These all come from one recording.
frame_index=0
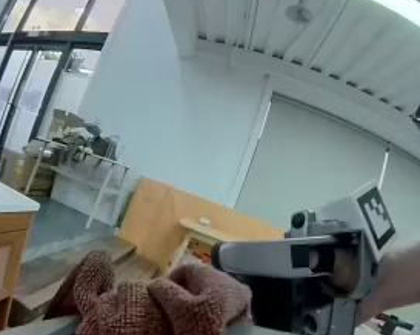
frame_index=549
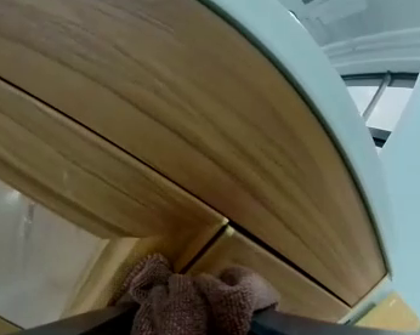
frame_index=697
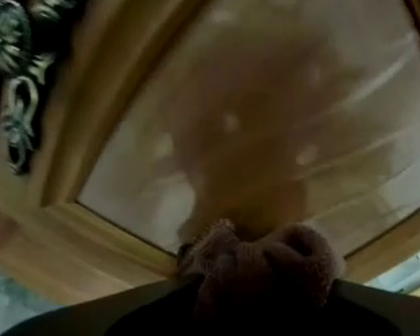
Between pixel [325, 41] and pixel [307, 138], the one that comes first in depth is pixel [325, 41].
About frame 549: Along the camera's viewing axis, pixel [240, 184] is 0.1 meters out.
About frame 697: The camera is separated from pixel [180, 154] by 0.1 meters.
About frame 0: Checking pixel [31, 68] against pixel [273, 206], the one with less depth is pixel [273, 206].
